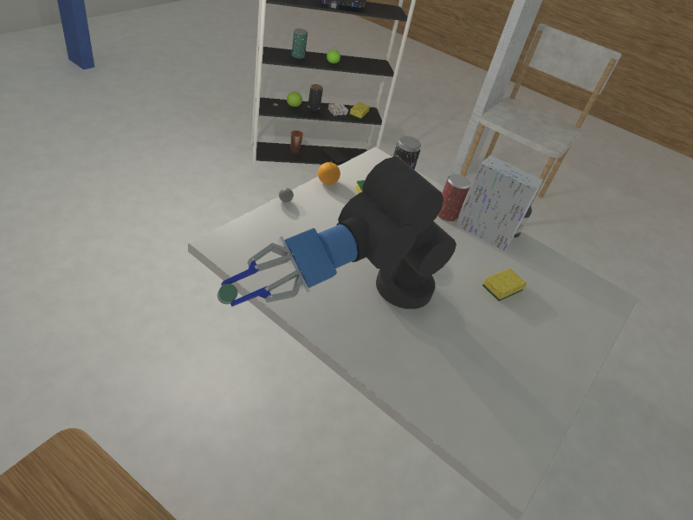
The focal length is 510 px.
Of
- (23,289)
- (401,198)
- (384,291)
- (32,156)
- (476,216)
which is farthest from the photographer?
(32,156)

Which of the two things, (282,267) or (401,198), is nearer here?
(401,198)

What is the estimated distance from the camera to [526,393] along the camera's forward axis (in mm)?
1065

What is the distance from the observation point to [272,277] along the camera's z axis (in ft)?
3.858

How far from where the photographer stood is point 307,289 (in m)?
0.890

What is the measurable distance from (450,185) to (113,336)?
1.275 m

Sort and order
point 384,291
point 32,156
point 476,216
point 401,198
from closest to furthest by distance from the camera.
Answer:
point 401,198 < point 384,291 < point 476,216 < point 32,156

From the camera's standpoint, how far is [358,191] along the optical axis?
147.5 cm

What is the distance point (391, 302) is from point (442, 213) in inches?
15.28

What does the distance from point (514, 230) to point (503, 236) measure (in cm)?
3.6

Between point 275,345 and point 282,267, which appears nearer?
point 282,267

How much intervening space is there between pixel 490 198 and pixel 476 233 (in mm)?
120

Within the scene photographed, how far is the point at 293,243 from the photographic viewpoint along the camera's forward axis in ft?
2.938

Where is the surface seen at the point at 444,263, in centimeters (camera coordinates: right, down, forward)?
(21.7, 0.7, 113.3)

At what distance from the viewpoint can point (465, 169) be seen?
2752 mm

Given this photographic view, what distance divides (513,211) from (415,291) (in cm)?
37.1

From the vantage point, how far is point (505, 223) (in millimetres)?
1356

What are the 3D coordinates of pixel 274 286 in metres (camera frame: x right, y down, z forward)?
(-0.122, 0.045, 0.865)

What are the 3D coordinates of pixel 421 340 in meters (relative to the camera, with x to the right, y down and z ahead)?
(0.164, 0.175, 1.119)

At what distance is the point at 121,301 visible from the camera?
192.8 cm

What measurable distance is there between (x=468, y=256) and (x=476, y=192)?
0.556 feet

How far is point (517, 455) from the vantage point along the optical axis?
956mm
